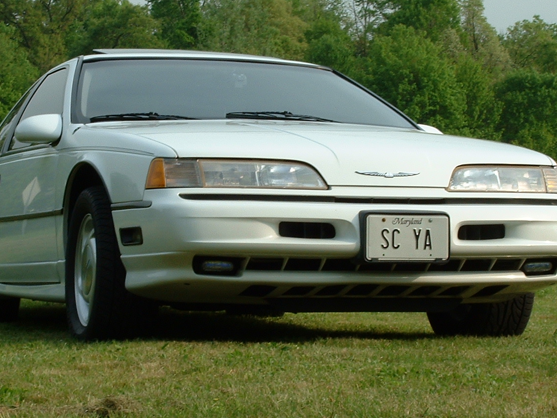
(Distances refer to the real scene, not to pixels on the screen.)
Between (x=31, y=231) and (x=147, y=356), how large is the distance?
194 centimetres

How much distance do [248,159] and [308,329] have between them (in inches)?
65.6

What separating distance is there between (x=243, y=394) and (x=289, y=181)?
1.49m

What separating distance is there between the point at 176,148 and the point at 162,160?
81mm

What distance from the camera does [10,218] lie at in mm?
6518

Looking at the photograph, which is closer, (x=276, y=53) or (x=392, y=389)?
(x=392, y=389)

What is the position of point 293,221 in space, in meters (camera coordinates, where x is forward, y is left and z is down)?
(4.72, -0.06, 0.06)

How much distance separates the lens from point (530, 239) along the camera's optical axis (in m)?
5.18

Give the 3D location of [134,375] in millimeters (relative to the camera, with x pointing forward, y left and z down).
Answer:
(3982, 525, 608)

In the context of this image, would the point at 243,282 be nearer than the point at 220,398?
No

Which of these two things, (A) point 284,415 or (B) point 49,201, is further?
(B) point 49,201

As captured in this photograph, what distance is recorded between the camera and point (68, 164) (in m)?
5.54

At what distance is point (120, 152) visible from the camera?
5.01 m

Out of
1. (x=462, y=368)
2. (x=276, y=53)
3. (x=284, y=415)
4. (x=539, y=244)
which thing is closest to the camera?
(x=284, y=415)

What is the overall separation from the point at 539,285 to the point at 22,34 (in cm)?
6922

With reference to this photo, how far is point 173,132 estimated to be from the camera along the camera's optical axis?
5012mm

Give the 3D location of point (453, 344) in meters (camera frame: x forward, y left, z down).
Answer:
(5.19, -0.82, 0.64)

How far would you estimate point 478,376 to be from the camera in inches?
153

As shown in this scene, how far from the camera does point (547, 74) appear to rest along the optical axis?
251ft

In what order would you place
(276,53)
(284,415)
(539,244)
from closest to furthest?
(284,415) → (539,244) → (276,53)

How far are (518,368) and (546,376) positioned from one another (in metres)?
0.21

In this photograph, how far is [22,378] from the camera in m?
3.94

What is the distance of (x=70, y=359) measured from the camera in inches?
177
